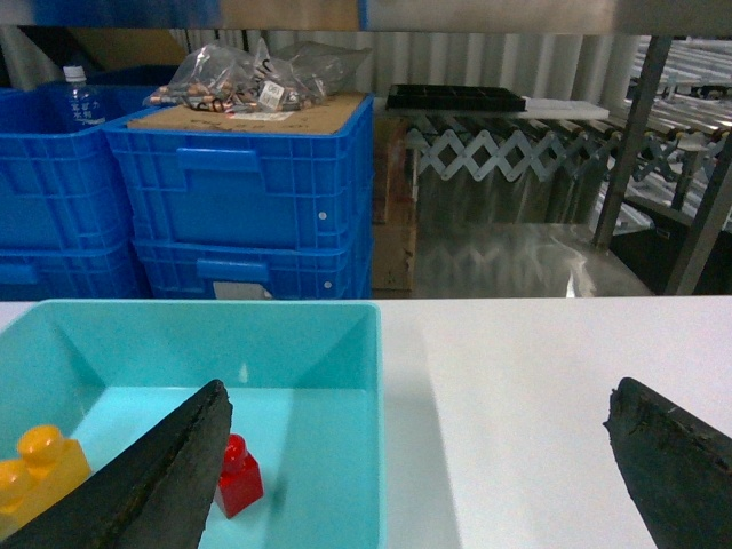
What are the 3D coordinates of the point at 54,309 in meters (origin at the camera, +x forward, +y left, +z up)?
(0.423, 0.294, -0.021)

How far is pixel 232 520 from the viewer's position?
342 millimetres

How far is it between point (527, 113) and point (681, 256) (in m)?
0.76

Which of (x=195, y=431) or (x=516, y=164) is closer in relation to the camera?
(x=195, y=431)

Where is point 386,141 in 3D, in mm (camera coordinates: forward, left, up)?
(978, -28, 310)

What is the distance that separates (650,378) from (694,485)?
0.49 metres

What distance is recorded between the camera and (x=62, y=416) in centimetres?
42.9

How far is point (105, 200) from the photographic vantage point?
2.040ft

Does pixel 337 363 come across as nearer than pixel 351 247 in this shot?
Yes

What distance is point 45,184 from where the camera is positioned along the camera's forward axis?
58.4cm

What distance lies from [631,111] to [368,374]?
1.17 metres

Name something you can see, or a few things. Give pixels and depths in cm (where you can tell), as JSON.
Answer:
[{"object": "shiny metal shelf", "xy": [677, 118]}, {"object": "black tray", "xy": [458, 96]}, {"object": "red block", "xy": [241, 478], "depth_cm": 33.5}, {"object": "accordion-style lattice rack", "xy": [503, 150], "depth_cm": 148.1}]

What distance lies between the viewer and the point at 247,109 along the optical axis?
0.76m

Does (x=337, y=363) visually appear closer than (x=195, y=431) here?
No

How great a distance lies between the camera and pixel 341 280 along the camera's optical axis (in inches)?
26.84

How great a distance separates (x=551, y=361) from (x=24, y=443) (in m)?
0.49

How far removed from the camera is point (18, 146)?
557 mm

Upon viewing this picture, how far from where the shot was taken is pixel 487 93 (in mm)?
1661
